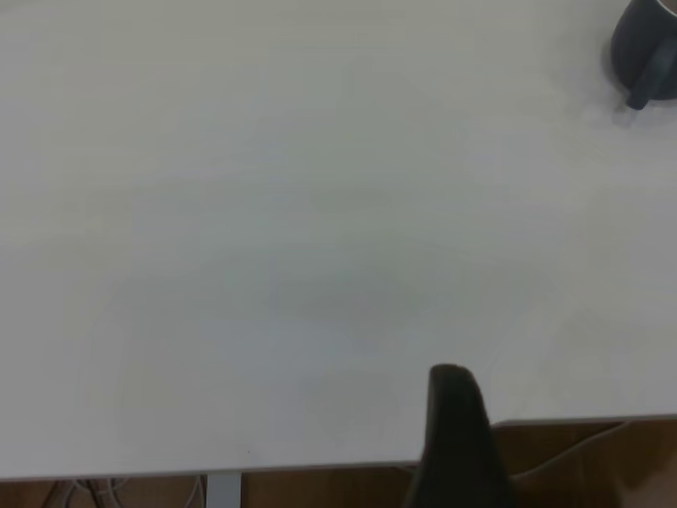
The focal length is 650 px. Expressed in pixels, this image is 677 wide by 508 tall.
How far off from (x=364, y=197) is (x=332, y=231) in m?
0.041

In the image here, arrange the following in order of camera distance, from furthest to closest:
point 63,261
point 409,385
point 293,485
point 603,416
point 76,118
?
1. point 293,485
2. point 76,118
3. point 63,261
4. point 603,416
5. point 409,385

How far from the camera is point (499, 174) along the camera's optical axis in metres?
0.540

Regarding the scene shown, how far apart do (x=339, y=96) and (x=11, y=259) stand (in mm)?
299

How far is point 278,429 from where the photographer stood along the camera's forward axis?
0.459 metres

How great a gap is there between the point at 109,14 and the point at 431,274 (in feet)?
1.290

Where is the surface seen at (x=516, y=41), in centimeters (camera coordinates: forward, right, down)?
(59.9, 16.1, -19.3)

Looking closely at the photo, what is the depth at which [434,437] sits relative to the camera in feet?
0.322

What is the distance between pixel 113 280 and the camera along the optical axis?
510 millimetres

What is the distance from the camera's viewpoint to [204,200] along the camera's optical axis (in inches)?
21.17

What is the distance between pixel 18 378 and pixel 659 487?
104.2 centimetres

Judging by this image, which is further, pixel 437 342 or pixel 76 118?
pixel 76 118

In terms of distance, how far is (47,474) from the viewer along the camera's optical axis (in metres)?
0.453

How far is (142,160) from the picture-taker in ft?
1.822

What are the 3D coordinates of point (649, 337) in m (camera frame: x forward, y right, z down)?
(0.479, 0.226, 0.061)

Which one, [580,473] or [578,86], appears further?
[580,473]

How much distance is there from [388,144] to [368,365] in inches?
7.57

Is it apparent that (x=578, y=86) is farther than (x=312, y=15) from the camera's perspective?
No

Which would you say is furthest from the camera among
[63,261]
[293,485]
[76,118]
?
[293,485]

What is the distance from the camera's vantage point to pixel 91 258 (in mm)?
518

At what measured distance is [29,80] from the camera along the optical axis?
23.40 inches

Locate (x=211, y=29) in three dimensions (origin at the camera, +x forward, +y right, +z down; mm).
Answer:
(614, -118, -208)

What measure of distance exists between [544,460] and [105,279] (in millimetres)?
890
